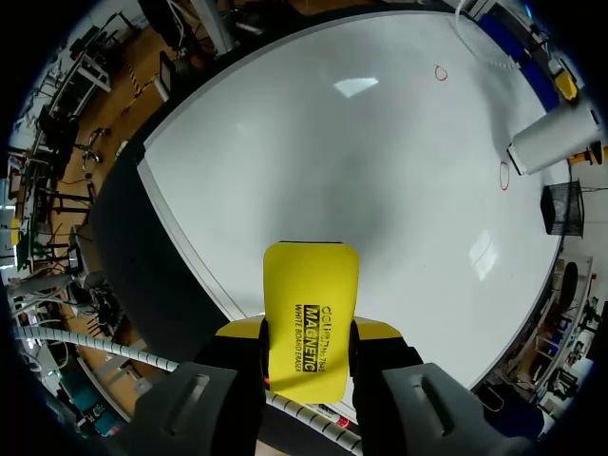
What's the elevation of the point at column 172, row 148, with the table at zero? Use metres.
Its height is 0.000 metres.
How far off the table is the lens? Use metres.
It's 0.167 metres up.
